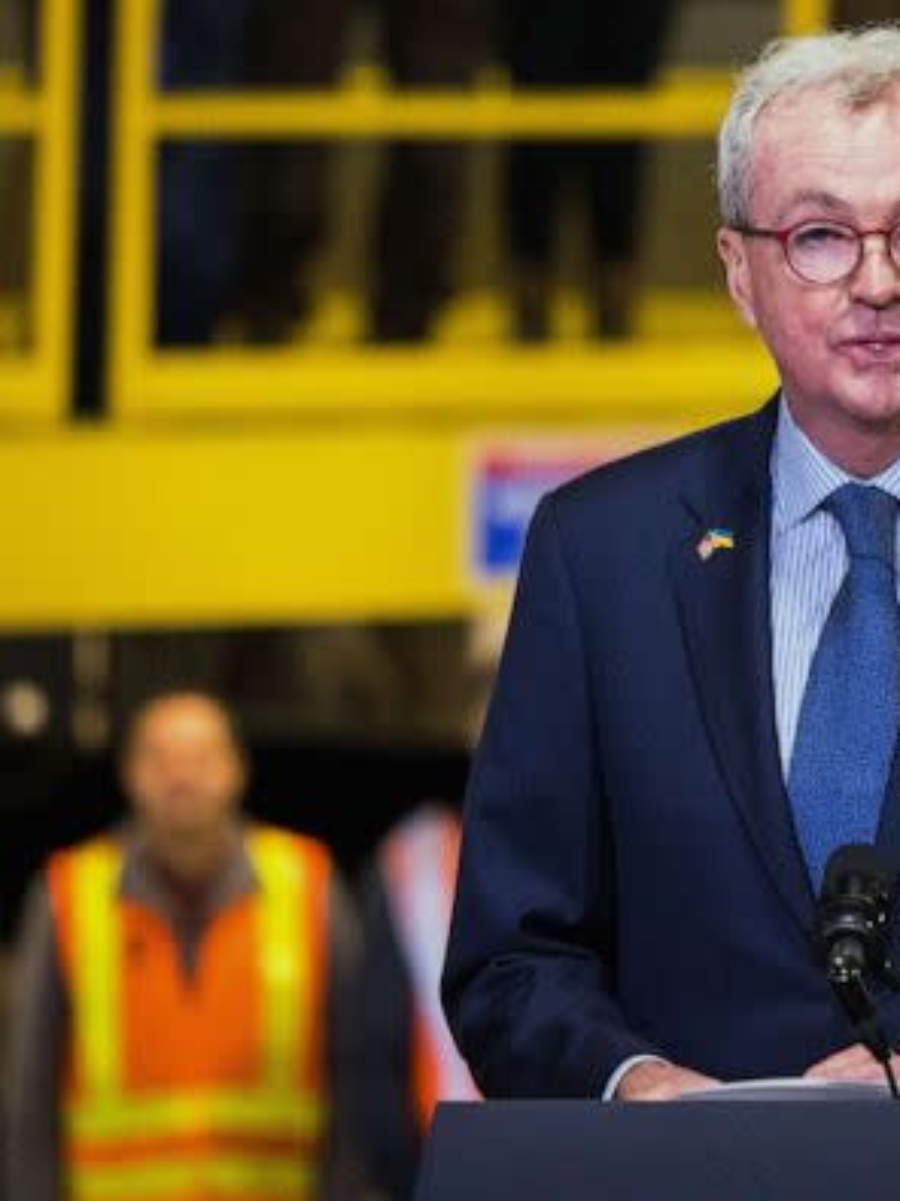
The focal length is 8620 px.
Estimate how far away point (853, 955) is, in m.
6.324
